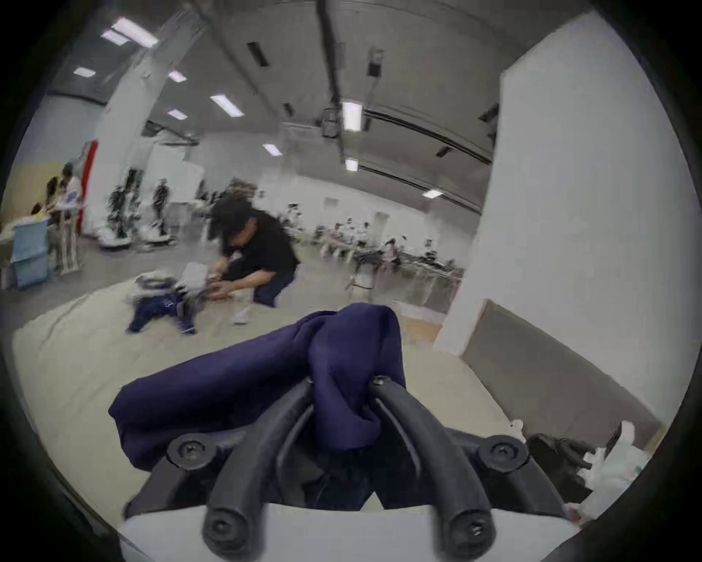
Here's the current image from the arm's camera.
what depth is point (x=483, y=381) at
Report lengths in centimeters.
81.2 cm
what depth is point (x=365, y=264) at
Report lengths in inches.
124.6 in
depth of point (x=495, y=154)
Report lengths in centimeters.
119.6 cm
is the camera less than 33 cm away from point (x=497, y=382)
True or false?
false
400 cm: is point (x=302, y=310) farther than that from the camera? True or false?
false
